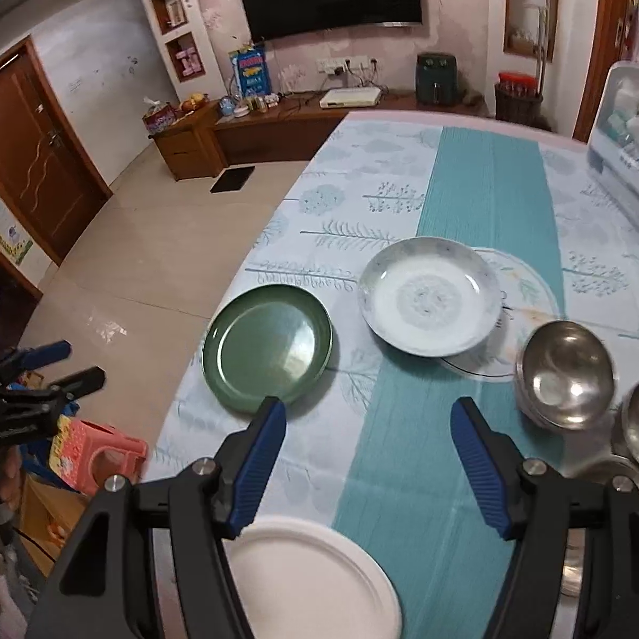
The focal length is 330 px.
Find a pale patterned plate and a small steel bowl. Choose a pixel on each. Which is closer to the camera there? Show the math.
Pale patterned plate: pixel (426, 293), depth ≈ 41.3 cm
Small steel bowl: pixel (566, 374), depth ≈ 30.6 cm
Comparison: 30.6 < 41.3
Closer to the camera: small steel bowl
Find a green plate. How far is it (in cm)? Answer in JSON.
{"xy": [267, 343], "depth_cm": 39.8}
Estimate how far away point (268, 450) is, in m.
0.097
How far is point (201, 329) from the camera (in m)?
1.343
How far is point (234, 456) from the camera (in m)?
0.082
